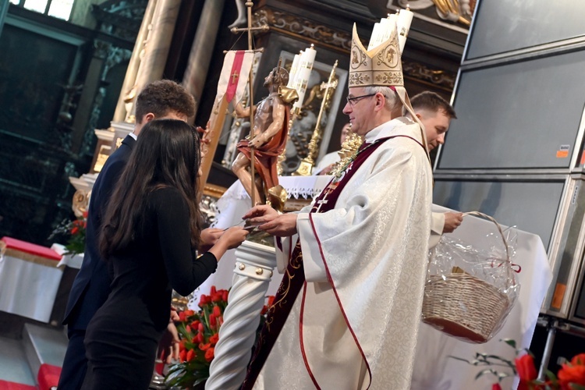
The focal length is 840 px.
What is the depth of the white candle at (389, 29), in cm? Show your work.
Edges: (396, 13), (383, 41)
Real size ≈ 16.5 cm
Apparent size = √((396 − 383)² + (41 − 13)²) = 31 px
Depth = focal length × real size / apparent size = 840 × 16.5 / 31 = 447.1 cm
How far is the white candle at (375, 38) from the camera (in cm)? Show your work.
Edges: (377, 22), (369, 51)
Real size ≈ 15.9 cm
Apparent size = √((377 − 369)² + (51 − 22)²) = 30 px
Depth = focal length × real size / apparent size = 840 × 15.9 / 30 = 445.2 cm
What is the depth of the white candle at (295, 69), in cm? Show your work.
Edges: (300, 51), (288, 87)
Real size ≈ 24.8 cm
Apparent size = √((300 − 288)² + (87 − 51)²) = 38 px
Depth = focal length × real size / apparent size = 840 × 24.8 / 38 = 548.2 cm
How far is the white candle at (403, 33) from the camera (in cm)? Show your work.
Edges: (412, 12), (400, 53)
Real size ≈ 25.9 cm
Apparent size = √((412 − 400)² + (53 − 12)²) = 43 px
Depth = focal length × real size / apparent size = 840 × 25.9 / 43 = 506.0 cm
